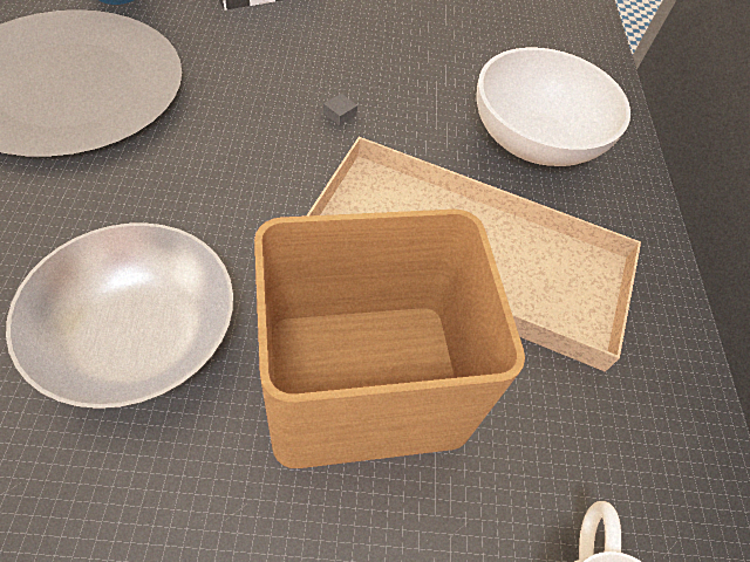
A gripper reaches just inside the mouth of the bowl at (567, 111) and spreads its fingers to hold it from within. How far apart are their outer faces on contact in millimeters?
160

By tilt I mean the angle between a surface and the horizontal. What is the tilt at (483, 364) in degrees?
90

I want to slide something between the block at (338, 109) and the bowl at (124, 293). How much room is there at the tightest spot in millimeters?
242

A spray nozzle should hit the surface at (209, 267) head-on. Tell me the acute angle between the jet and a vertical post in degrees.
59

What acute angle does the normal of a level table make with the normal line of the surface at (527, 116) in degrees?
1

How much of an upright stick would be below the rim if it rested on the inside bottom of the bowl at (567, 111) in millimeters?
57

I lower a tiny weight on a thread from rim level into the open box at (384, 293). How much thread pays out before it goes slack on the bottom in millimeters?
135

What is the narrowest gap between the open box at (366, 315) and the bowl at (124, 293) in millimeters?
25

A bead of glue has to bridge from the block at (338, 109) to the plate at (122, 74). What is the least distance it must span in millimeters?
164

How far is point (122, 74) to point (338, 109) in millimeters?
257

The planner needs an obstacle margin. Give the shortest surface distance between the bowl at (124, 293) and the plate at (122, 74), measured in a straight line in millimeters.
136

